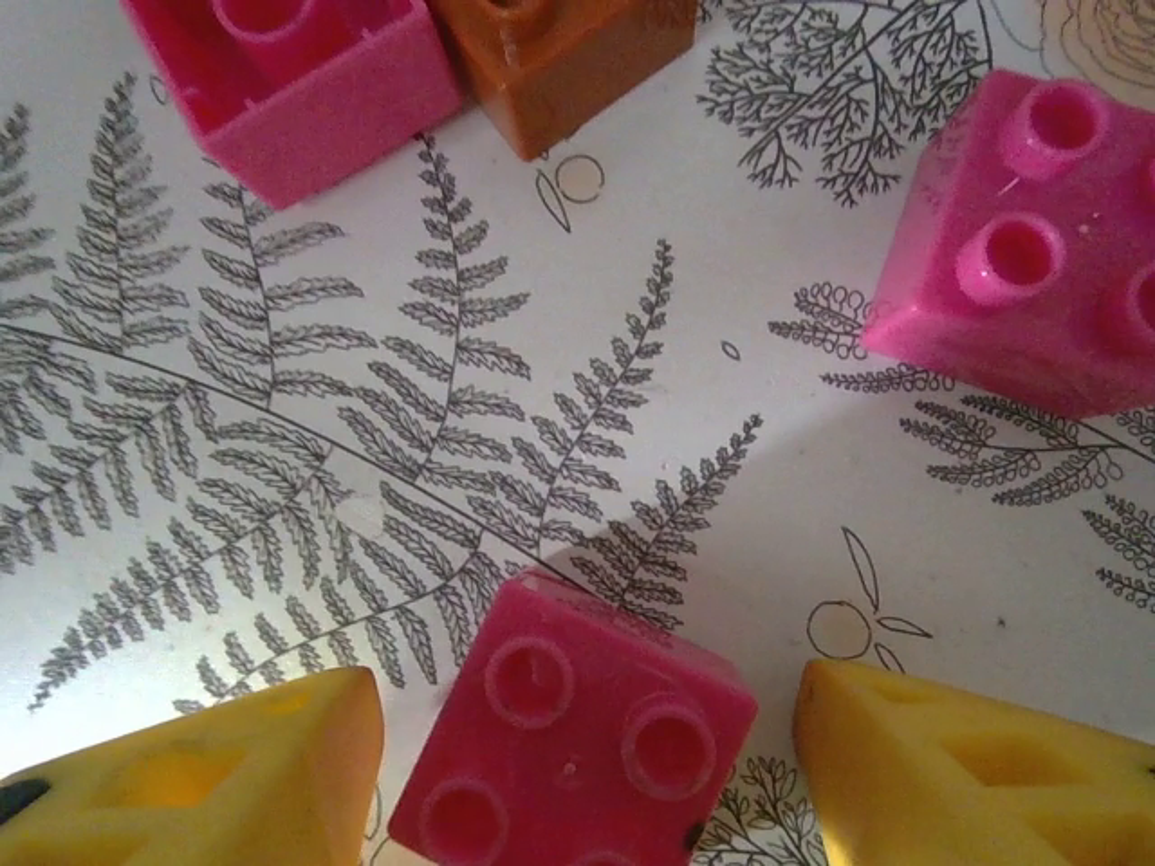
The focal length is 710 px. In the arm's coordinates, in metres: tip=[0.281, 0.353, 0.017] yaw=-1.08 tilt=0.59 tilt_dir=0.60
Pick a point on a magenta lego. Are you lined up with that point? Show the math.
Magenta lego: at (578, 749)
Spot straight below the gripper: (591, 700)
Gap right in the image ≈ -0.001 m
Gap up in the image ≈ -0.002 m
Image right, in the arm's axes = (cos(yaw), sin(yaw)) = (cos(-1.08), sin(-1.08)) = (0.471, -0.882)
Image up, in the arm's axes = (-sin(yaw), cos(yaw)) = (0.882, 0.471)
Move = gap right * image right + gap up * image up = -0.001 * (0.471, -0.882) + (-0.002) * (0.882, 0.471) = (-0.002, 0.000) m
Target = tip + move = (0.281, 0.353) + (-0.002, 0.000) = (0.279, 0.353) m
Distance to move = sqrt((-0.002)^2 + 0.000^2) = 0.002 m
Lined up (within 0.02 m)? 0.002 < 0.02, so yes
